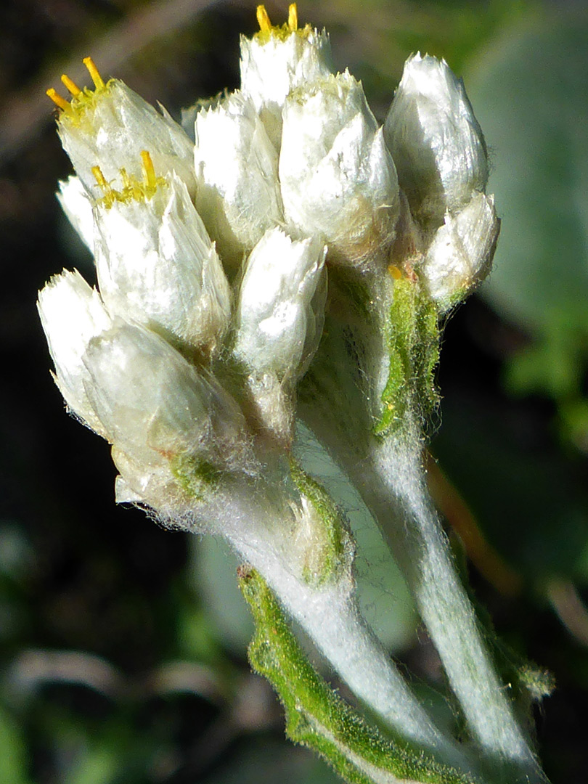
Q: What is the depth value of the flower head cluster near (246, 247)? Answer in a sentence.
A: In camera coordinates, the flower head cluster near (246, 247) has a depth of 36 mm.
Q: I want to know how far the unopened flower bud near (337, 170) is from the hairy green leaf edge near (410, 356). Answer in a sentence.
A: Measured in 3D, the distance from the unopened flower bud near (337, 170) to the hairy green leaf edge near (410, 356) is 6 mm.
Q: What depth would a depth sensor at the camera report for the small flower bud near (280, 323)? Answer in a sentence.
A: The depth of the small flower bud near (280, 323) is 34 mm.
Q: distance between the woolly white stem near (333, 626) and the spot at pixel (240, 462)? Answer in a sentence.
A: As the crow flies, the woolly white stem near (333, 626) to the spot at pixel (240, 462) is 6 mm.
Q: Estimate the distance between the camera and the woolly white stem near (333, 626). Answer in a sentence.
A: The camera sees the woolly white stem near (333, 626) at a depth of 36 mm.
